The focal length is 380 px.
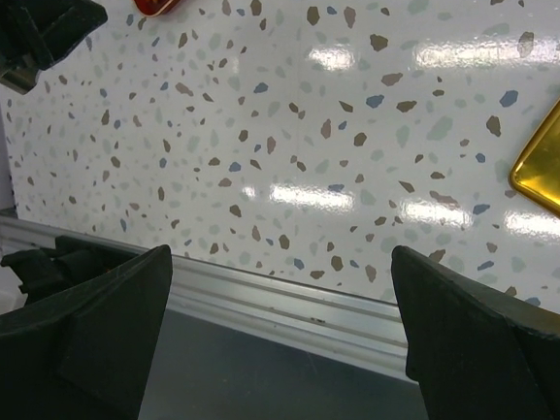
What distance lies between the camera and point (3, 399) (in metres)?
0.062

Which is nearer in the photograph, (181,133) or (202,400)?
(181,133)

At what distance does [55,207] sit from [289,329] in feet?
1.565

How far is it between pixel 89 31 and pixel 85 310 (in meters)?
0.325

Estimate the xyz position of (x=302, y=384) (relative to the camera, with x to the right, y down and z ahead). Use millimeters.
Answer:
(30, 231, 504)

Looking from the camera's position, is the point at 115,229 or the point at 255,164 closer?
the point at 255,164

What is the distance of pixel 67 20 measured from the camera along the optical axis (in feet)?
1.007

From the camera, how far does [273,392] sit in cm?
52.9

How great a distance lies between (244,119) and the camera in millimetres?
465

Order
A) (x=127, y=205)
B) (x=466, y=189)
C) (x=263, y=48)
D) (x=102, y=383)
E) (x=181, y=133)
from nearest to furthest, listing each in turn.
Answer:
(x=102, y=383) < (x=466, y=189) < (x=263, y=48) < (x=181, y=133) < (x=127, y=205)

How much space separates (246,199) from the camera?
19.23 inches

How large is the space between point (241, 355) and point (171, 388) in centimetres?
17.5

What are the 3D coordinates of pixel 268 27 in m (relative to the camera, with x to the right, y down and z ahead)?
(-0.013, -0.205, 0.426)

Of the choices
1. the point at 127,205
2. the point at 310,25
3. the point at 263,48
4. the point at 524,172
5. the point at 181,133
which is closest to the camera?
the point at 524,172

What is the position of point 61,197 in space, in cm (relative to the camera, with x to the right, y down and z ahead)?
(-38.0, -2.2, 66.4)

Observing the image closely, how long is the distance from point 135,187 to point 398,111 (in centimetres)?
39.3

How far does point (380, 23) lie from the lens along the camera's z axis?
0.372 metres

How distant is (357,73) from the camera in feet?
1.288

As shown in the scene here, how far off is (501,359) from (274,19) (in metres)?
0.425

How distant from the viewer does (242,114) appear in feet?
1.525

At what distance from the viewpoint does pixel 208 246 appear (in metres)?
0.535

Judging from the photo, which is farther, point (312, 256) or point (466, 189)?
point (312, 256)

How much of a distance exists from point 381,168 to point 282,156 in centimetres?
11.7
